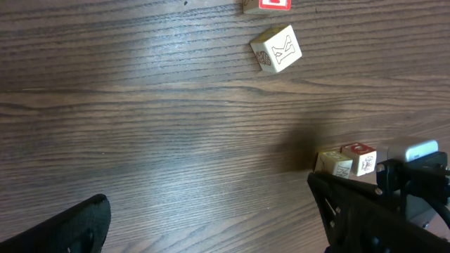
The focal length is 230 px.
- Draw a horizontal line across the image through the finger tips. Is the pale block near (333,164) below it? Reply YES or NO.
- NO.
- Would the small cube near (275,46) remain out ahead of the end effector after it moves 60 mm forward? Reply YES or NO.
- YES.
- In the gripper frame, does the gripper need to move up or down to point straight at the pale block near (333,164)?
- Down.
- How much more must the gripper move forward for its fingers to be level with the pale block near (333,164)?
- 156 mm.
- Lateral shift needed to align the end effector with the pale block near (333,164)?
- 130 mm to the right.
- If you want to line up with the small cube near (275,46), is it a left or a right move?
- Right.
